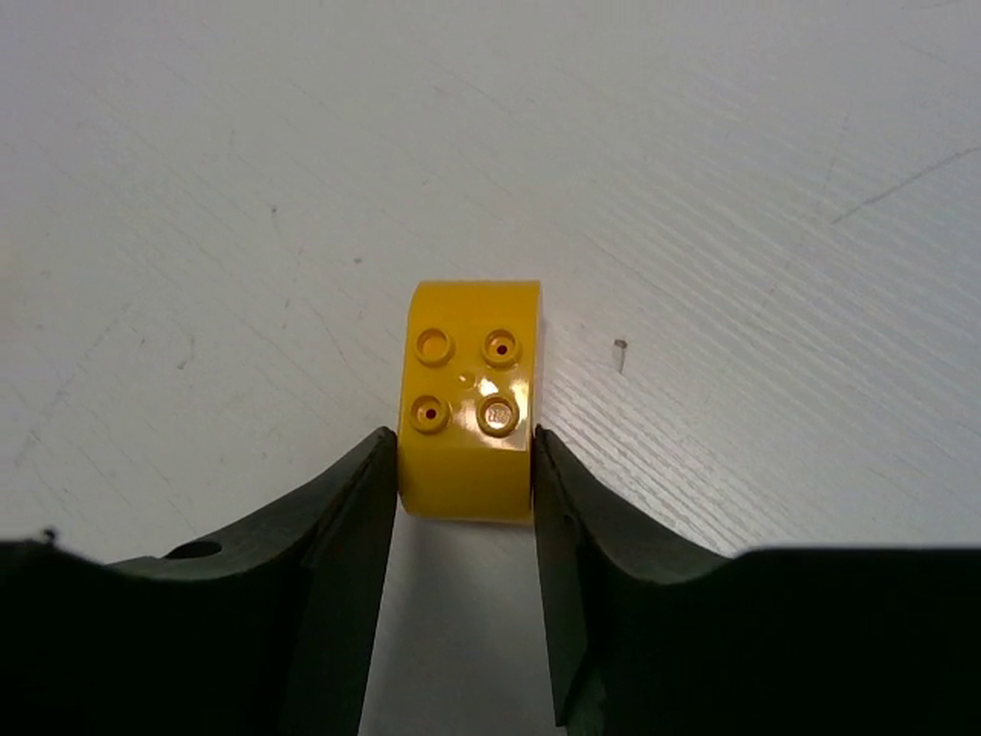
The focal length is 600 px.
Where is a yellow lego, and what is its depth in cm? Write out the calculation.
Pixel: (471, 338)
Edge pixels: (463, 518), (472, 282)
Apparent size = sqrt((472 - 463)**2 + (518 - 282)**2) = 236 px
Actual size ~ 5.8 cm
Depth = focal length * actual size / apparent size = 600 * 5.8 / 236 = 14.7 cm
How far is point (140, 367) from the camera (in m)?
0.197
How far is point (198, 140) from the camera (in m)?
0.215
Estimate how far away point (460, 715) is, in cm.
16.0
